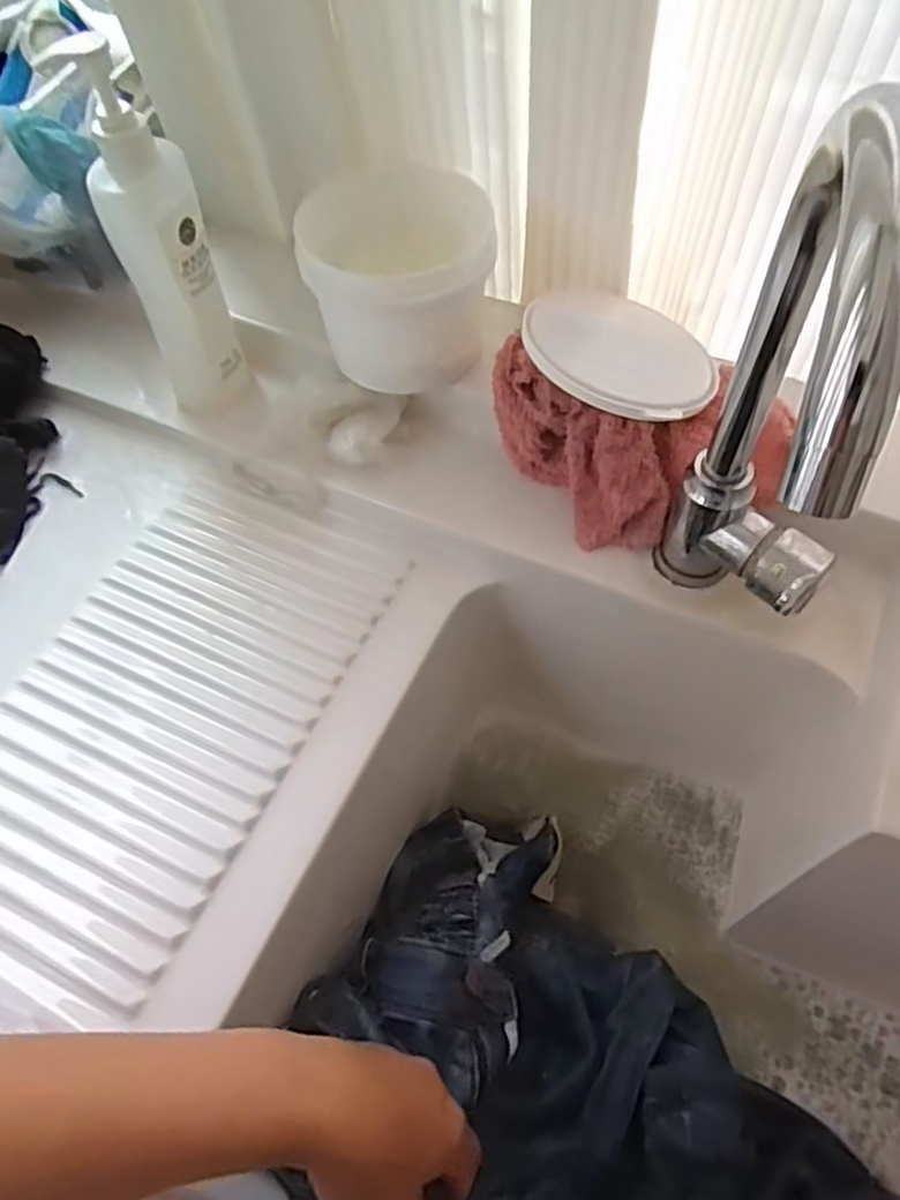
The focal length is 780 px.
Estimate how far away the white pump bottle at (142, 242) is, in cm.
49.1
